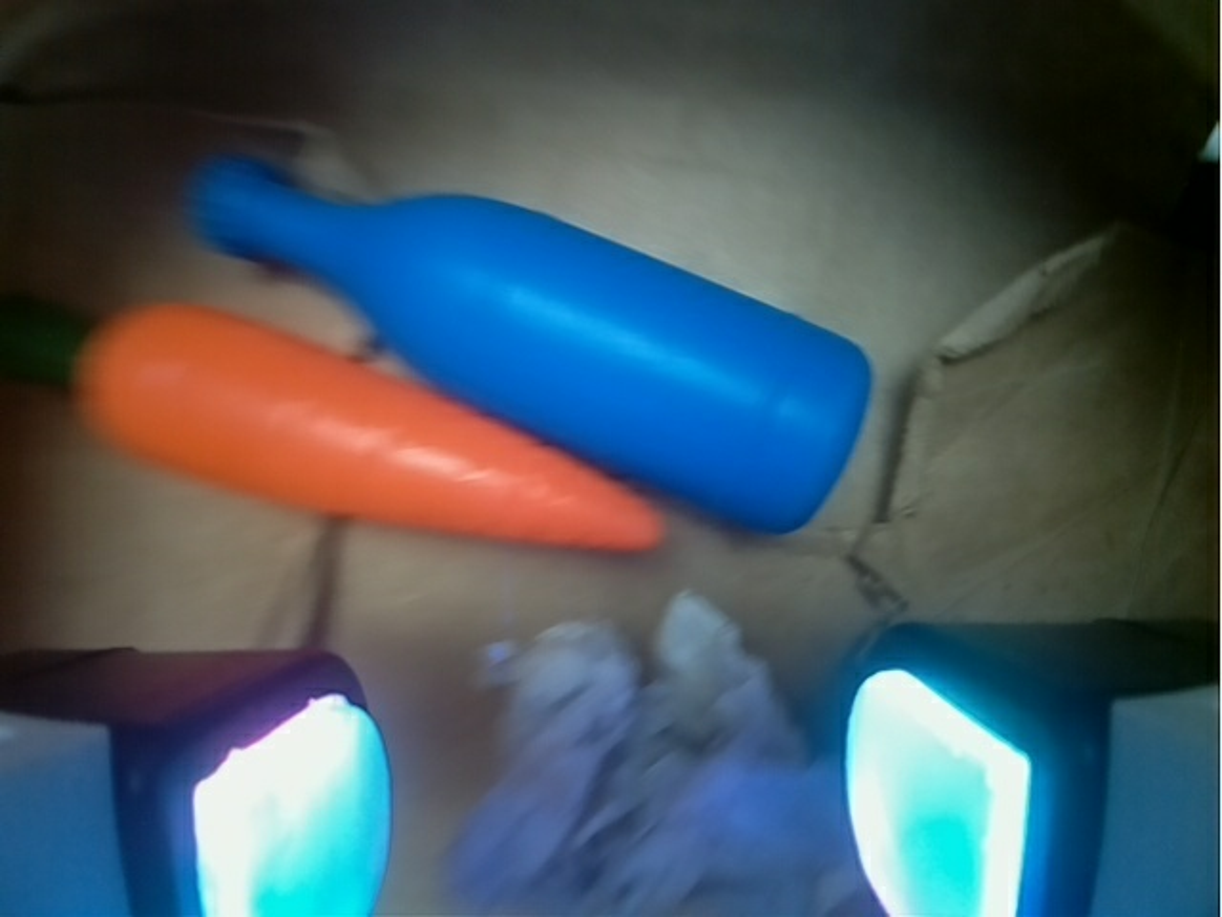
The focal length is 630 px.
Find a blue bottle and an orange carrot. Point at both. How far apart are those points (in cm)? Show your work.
Blue bottle: pixel (594, 352), depth ≈ 9.1 cm
Orange carrot: pixel (365, 430), depth ≈ 9.5 cm
Offset across the image ≈ 3.6 cm
Depth offset = 9.5 - 9.1 = 0.4 cm
Distance = sqrt(offset across the image^2 + depth offset^2) = sqrt(3.6^2 + 0.4^2) = 3.6 cm
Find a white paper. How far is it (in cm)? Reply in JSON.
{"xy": [640, 774], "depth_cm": 8.3}
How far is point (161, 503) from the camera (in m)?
0.125
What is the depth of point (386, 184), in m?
0.116
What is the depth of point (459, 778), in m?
0.124
